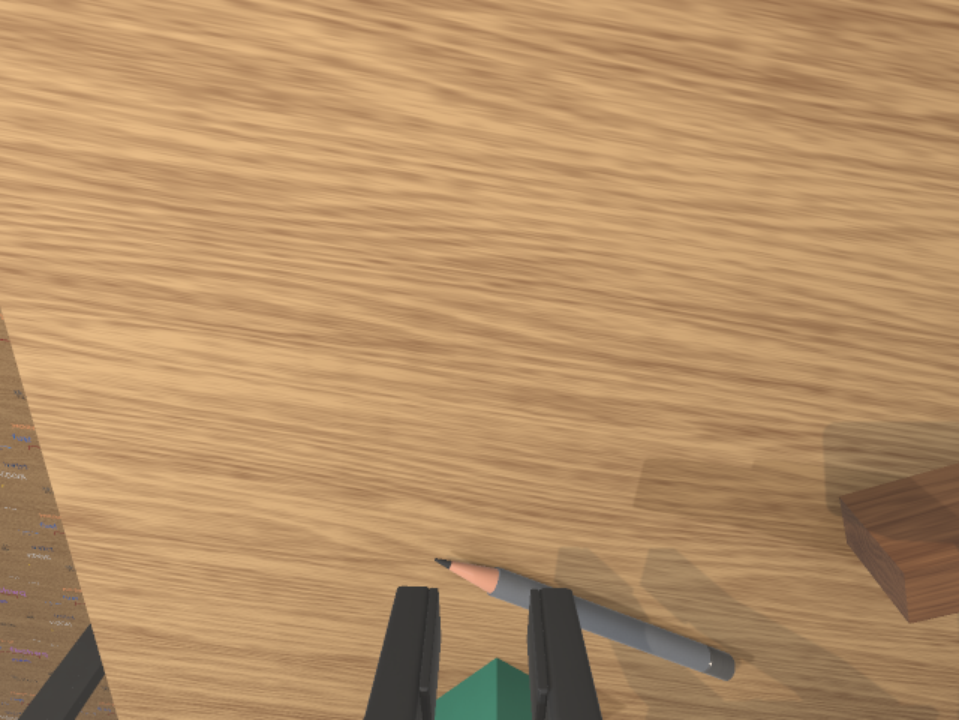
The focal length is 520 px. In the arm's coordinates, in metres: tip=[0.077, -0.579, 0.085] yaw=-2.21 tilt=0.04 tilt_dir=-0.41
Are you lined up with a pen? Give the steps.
Pen: pixel (603, 621)
Going straight down, the gripper lands at: (487, 457)
Error right in the image ≈ 0.045 m
Error up in the image ≈ -0.072 m
Image right, in the arm's axes = (cos(yaw), sin(yaw)) = (cos(-2.21), sin(-2.21)) = (-0.597, -0.803)
Image up, in the arm's axes = (-sin(yaw), cos(yaw)) = (0.803, -0.597)
Move = error right × image right + error up × image up = 0.045 × (-0.597, -0.803) + (-0.072) × (0.803, -0.597) = (-0.085, 0.007) m
Goal = tip + move = (0.077, -0.579) + (-0.085, 0.007) = (-0.008, -0.572) m
Distance to move = √((-0.085)² + 0.007²) = 0.085 m
Lined up (within 0.02 m)? 0.085 ≥ 0.02, so no
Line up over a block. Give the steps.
Block: pixel (910, 540)
Going straight down, the gripper lands at: (487, 457)
Error right in the image ≈ 0.131 m
Error up in the image ≈ -0.011 m
Image right, in the arm's axes = (cos(yaw), sin(yaw)) = (cos(-2.21), sin(-2.21)) = (-0.597, -0.803)
Image up, in the arm's axes = (-sin(yaw), cos(yaw)) = (0.803, -0.597)
Move = error right × image right + error up × image up = 0.131 × (-0.597, -0.803) + (-0.011) × (0.803, -0.597) = (-0.087, -0.099) m
Goal = tip + move = (0.077, -0.579) + (-0.087, -0.099) = (-0.010, -0.678) m
Distance to move = √((-0.087)² + (-0.099)²) = 0.132 m
Lined up already (within 0.02 m)? 0.132 ≥ 0.02, so no
